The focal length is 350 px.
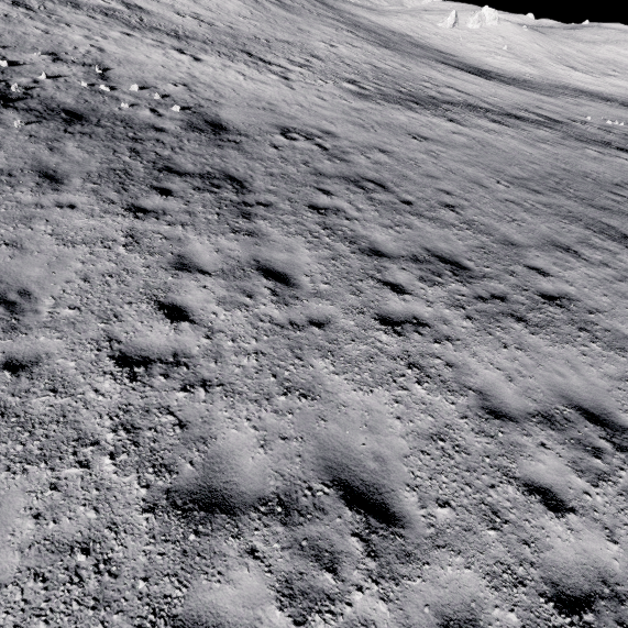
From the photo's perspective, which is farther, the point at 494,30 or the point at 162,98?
the point at 494,30

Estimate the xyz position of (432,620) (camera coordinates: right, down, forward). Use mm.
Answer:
(1140, 2923, 3368)

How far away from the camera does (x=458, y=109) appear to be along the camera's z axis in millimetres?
20290

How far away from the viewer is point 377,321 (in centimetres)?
625

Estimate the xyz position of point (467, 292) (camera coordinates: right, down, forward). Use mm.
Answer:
(3271, -473, 7314)

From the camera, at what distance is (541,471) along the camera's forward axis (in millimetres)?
4617

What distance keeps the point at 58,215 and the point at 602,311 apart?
1155 centimetres

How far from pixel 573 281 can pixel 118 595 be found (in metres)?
10.0

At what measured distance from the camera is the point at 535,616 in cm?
349

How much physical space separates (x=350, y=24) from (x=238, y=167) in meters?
42.4

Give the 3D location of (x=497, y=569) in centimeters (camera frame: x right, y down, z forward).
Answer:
(197, 273, 374)

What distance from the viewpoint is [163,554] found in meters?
3.47

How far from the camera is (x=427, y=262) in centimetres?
791

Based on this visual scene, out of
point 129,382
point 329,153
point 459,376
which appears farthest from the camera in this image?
point 329,153

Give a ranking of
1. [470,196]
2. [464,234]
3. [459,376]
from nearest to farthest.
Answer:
[459,376] < [464,234] < [470,196]

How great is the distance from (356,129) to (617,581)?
15120mm

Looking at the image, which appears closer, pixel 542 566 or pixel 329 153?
pixel 542 566

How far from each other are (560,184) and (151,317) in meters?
15.4

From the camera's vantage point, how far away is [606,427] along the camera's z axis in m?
5.29

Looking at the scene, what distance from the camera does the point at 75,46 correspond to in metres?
16.1

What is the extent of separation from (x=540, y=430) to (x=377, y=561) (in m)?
3.14

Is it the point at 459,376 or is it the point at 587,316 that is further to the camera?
the point at 587,316

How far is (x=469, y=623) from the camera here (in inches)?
133
